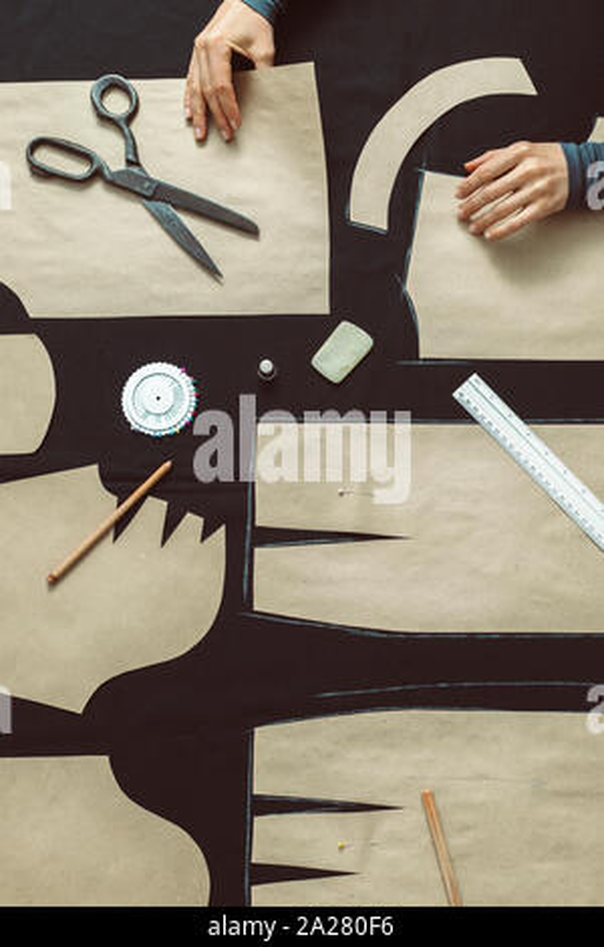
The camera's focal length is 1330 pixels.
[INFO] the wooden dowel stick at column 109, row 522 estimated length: 0.6 feet
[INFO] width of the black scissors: 0.3 feet
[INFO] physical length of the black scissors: 0.8 feet
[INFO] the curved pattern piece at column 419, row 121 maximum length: 0.7 feet
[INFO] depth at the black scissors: 4.4 feet
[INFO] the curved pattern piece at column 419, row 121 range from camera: 4.5 feet
